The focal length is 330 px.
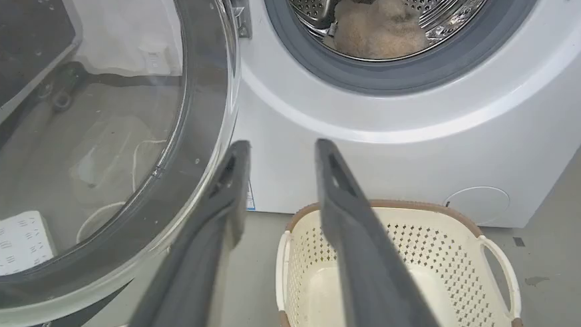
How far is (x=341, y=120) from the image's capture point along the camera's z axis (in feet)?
1.727

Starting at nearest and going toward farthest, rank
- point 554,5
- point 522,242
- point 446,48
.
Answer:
point 554,5, point 446,48, point 522,242

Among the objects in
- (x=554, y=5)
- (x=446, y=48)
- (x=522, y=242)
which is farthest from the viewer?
(x=522, y=242)

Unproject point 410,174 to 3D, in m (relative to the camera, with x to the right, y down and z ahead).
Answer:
(0.208, 0.019, 0.569)

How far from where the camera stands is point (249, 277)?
63.6cm

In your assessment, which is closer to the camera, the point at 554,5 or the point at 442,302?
the point at 554,5

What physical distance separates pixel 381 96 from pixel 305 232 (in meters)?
0.257

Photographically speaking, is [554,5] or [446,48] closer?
[554,5]

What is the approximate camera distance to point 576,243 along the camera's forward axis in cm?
64.2

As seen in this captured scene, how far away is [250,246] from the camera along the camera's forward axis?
2.229 ft

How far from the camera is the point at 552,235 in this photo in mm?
657

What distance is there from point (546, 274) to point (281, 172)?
519mm

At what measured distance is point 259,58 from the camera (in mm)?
468

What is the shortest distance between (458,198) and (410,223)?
0.360ft

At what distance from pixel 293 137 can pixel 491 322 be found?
37.8cm

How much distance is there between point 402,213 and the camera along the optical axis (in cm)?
55.7

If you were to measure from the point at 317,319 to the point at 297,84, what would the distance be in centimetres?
39.0

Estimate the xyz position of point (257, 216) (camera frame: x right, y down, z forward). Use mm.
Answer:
(-71, 116, 727)

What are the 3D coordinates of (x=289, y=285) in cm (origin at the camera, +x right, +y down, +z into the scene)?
(-0.2, 17.8, 49.8)

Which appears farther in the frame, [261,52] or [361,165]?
[361,165]

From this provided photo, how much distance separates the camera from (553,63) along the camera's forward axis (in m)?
0.412

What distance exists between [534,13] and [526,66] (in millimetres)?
72

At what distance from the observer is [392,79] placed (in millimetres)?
470
